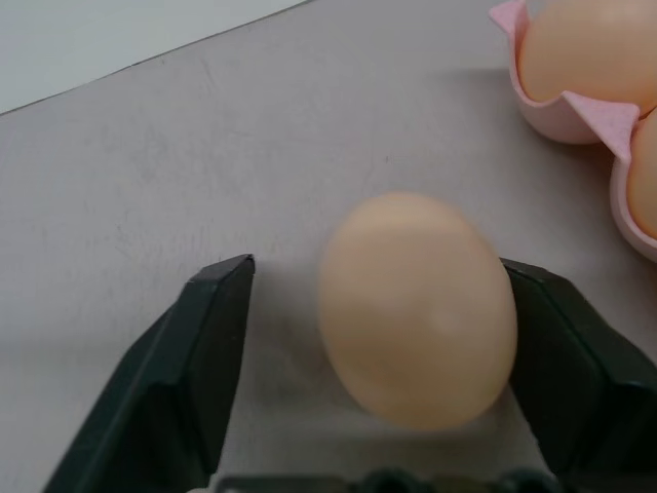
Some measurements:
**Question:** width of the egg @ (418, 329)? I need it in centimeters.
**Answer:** 3.8 cm.

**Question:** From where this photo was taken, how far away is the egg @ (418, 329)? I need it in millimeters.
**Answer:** 72 mm.

